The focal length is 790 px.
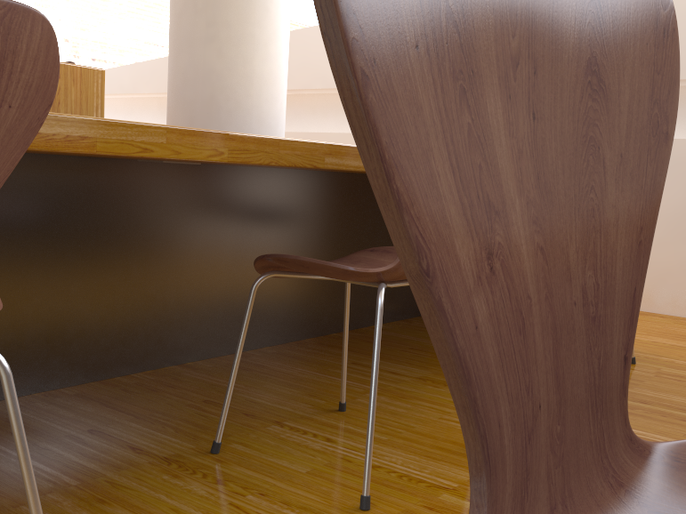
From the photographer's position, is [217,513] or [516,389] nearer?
[516,389]

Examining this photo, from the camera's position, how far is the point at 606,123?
0.46 meters

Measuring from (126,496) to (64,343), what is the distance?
691mm

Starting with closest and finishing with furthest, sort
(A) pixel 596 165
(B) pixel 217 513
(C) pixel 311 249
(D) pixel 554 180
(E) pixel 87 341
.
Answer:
(D) pixel 554 180, (A) pixel 596 165, (B) pixel 217 513, (E) pixel 87 341, (C) pixel 311 249

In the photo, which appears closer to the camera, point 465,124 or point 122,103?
point 465,124

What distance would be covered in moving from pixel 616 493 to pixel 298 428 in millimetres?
1320

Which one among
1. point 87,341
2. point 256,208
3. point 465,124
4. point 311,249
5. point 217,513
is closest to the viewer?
point 465,124

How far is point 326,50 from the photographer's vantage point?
0.82 feet

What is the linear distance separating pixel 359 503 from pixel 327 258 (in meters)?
1.40

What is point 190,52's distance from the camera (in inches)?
105

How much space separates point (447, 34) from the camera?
0.31 meters

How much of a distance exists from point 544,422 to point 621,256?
0.14 m

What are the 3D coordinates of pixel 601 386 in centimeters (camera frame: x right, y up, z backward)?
(14, -7, -43)

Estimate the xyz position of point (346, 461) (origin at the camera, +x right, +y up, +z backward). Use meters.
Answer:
(0.01, -0.40, -1.52)

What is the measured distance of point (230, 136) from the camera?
125 cm

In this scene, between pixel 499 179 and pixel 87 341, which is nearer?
pixel 499 179

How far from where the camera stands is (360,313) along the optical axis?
9.35ft

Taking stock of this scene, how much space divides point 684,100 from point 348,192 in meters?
1.95

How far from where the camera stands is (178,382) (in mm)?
1997

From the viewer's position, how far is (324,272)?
1379 mm

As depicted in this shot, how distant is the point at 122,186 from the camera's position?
197 cm

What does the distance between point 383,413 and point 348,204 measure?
40.6 inches

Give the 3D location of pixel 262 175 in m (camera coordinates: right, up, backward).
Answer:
(-0.24, 0.24, -2.36)
